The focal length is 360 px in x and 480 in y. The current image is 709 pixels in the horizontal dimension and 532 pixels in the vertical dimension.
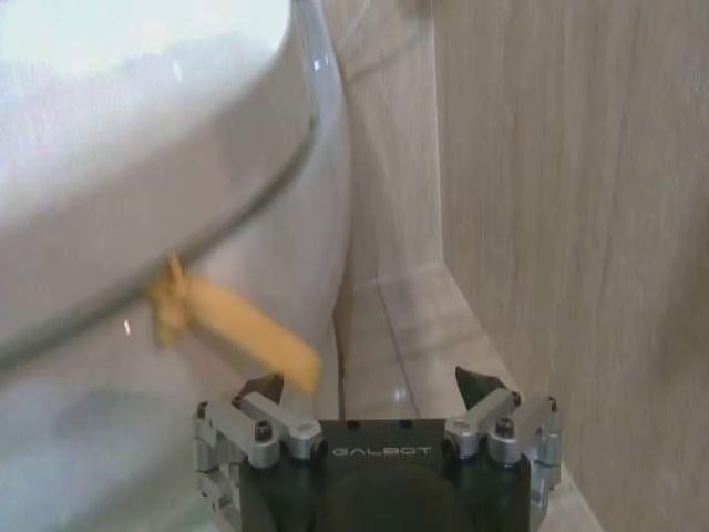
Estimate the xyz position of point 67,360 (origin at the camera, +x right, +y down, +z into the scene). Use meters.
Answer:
(-0.152, 0.036, 0.186)

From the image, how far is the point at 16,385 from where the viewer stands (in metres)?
0.182

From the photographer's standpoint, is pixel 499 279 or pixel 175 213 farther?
pixel 499 279

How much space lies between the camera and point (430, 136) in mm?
816

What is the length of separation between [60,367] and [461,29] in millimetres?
675

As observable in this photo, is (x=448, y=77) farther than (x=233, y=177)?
Yes

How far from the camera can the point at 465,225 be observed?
0.742 meters

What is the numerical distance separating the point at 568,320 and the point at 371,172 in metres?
0.504

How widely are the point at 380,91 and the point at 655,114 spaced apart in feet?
1.872

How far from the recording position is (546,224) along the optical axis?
0.468 meters

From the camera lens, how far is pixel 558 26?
1.287 feet

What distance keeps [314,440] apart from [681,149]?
33.3cm

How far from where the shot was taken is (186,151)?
0.666 ft

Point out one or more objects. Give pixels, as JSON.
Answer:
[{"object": "strap", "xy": [233, 328]}]

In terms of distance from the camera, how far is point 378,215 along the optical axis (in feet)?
2.833

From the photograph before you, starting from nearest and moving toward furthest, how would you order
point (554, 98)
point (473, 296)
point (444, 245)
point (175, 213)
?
point (175, 213)
point (554, 98)
point (473, 296)
point (444, 245)

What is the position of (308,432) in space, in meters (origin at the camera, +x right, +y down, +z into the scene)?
(-0.017, 0.042, 0.125)

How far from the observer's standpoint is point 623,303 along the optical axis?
36.0 cm
